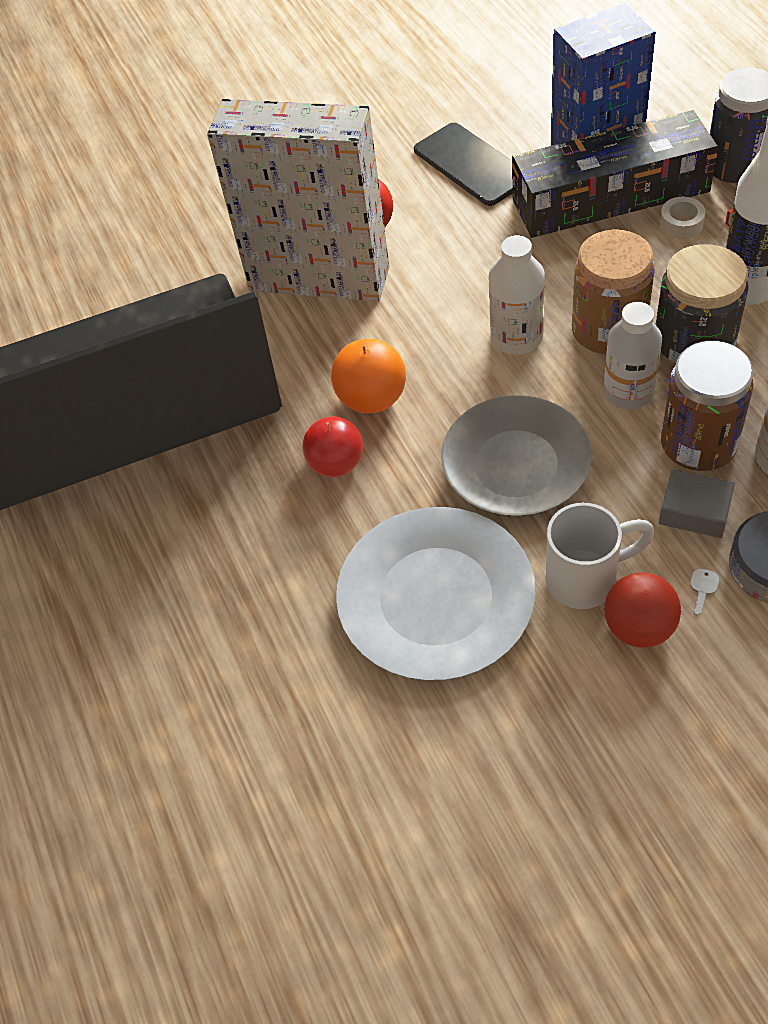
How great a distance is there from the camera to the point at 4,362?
131.0 cm

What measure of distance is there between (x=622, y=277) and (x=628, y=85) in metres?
0.303

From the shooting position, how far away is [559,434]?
1180 millimetres

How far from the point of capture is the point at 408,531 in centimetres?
113.2

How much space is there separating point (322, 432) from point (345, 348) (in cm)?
10.4

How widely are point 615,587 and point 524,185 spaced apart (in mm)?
528

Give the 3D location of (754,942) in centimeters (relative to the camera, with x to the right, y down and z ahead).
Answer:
(28.7, 33.4, 90.3)

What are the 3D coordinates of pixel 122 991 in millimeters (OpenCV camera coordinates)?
(-208, 382, 928)

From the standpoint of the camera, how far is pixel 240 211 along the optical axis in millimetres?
1249

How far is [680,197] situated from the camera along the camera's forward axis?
1342 mm

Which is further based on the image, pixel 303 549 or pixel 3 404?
pixel 303 549

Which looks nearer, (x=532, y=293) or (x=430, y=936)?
(x=430, y=936)

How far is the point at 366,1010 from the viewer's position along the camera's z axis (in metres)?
0.903

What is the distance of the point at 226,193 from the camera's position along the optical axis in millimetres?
1231

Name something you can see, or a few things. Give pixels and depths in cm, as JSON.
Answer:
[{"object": "bottle", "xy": [632, 358], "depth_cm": 113.8}]

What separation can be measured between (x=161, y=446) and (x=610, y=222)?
582 millimetres

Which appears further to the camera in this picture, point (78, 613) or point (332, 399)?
point (332, 399)

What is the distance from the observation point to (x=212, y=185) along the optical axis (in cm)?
146.3
